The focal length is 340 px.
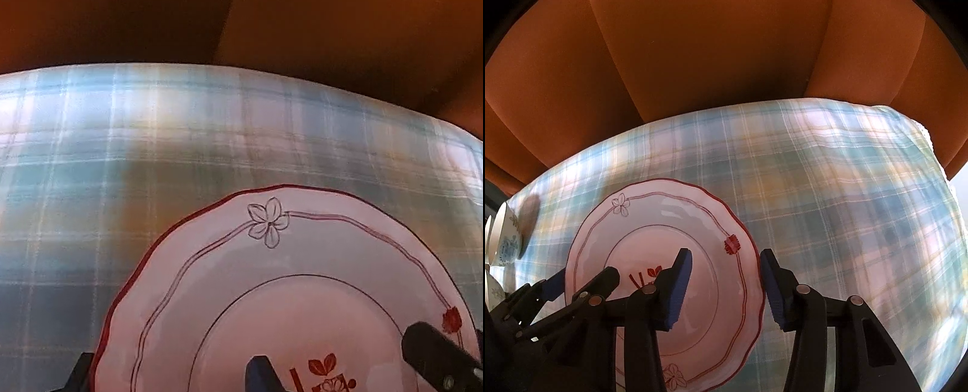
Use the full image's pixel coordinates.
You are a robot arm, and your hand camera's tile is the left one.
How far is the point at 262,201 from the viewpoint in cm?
14.2

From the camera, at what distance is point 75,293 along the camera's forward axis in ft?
0.430

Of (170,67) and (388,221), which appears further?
(170,67)

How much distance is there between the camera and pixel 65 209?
15.4 centimetres

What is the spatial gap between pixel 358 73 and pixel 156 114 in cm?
16.6

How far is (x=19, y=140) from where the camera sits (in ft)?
0.570

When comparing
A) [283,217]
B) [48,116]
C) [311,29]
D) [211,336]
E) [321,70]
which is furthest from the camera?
[321,70]

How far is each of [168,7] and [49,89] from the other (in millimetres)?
96

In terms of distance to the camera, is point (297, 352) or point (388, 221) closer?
point (297, 352)

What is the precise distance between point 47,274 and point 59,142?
86 millimetres

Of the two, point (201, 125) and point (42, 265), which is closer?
point (42, 265)

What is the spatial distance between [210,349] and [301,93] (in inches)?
7.47

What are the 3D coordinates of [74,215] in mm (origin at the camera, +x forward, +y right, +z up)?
(153, -81, -7)

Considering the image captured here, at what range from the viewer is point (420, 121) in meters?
0.276

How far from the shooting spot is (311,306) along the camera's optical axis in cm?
14.1

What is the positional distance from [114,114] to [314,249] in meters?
0.142

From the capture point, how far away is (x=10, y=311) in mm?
117

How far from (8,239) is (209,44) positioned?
0.590 ft

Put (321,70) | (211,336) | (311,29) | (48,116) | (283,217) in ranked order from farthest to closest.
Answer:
(321,70)
(311,29)
(48,116)
(283,217)
(211,336)

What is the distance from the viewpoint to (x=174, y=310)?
110 millimetres

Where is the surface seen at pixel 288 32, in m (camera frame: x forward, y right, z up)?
(0.220, 0.037, 0.116)

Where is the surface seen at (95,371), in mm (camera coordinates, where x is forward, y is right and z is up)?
(83, -42, -51)

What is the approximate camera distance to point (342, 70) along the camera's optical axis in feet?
0.834
